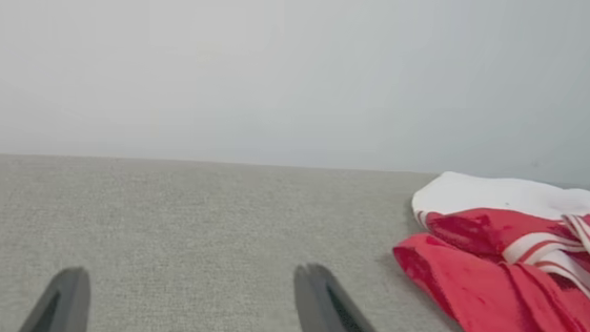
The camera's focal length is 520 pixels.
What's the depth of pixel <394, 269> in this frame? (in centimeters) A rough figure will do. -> Close to 35 centimeters.
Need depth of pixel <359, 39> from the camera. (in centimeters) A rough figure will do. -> Around 66 centimeters.
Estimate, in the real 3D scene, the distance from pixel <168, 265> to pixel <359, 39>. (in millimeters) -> It comes to 431 millimeters.
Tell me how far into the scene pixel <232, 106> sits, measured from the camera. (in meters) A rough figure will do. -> Estimated at 0.65 meters.
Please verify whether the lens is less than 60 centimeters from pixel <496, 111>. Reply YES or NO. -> NO
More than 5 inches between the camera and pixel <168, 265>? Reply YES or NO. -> YES
